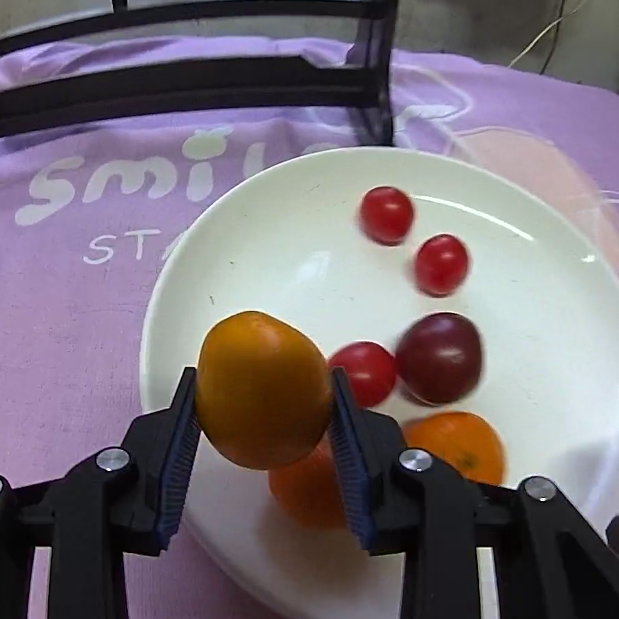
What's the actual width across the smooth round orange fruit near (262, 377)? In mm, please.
34 mm

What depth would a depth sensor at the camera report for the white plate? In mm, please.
171 mm

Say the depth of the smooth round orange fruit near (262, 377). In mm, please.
98 mm

